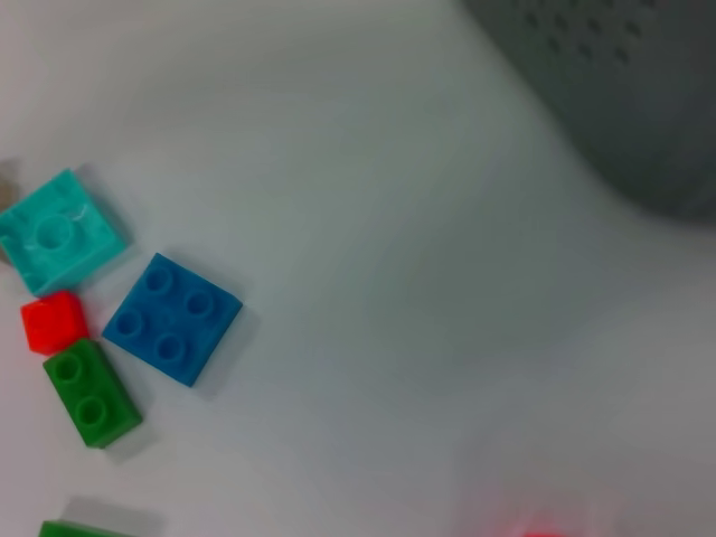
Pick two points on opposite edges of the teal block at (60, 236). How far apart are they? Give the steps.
True size ≈ 3.4 cm
Opposite edges: (31, 193), (88, 278)
Size in the image = sqrt((88 - 31)^2 + (278 - 193)^2) = 102 px
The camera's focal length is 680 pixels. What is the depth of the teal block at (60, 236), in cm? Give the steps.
Distance from the camera = focal length * true size / size in the image = 680 * 3.4 / 102 = 22.7 cm
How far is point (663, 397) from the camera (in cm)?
20.1
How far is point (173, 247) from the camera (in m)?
0.228
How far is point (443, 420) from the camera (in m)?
0.205
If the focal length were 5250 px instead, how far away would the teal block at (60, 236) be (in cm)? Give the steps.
Distance from the camera = focal length * true size / size in the image = 5250 * 3.4 / 102 = 175.0 cm
